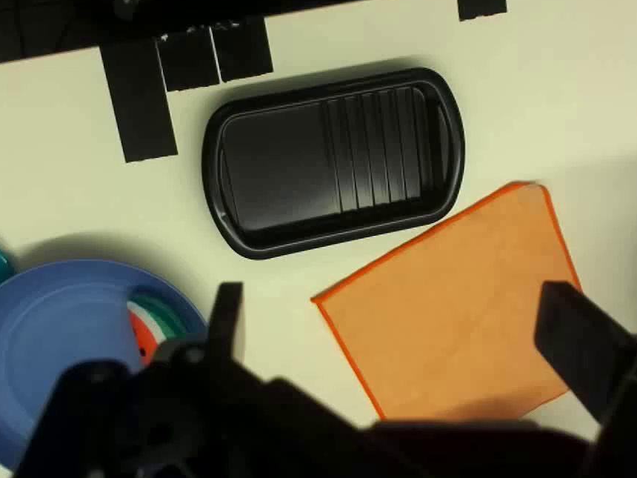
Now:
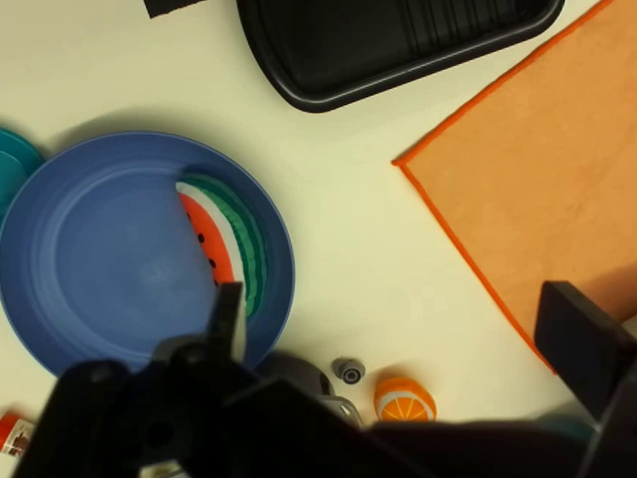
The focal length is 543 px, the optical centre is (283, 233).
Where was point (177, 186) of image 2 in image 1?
[128, 305]
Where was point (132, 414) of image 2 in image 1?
on the gripper
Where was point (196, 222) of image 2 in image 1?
[140, 338]
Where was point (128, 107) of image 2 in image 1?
[95, 231]
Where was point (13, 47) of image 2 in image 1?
[1, 172]
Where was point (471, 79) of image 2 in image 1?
[380, 243]
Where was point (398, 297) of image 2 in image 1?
hidden
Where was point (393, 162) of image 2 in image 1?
[312, 300]
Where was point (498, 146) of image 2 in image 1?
[396, 297]
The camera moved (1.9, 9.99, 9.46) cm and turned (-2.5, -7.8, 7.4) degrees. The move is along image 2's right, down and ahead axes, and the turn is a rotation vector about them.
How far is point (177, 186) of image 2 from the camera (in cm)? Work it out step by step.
In image 1: (128, 305)
Lens distortion: small
Corrected for the turn = (128, 305) rotated by (2.5, 7.8, -7.4) degrees = (214, 293)
Disparity in y = 293 - 186 = 107 px
Pixels from centre = 293 - 233 = 60 px
Depth = (focal length * move down - pixels from centre * move ahead) / disparity = (543 * 9.99 - 60 * 9.46) / 107 = (5424.57 - 567.6) / 107 = 4856.97 / 107 = 45.4 cm
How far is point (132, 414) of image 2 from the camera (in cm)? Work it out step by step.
In image 1: it moves with the camera, so can't triangulate
Depth ~ 10.9 cm
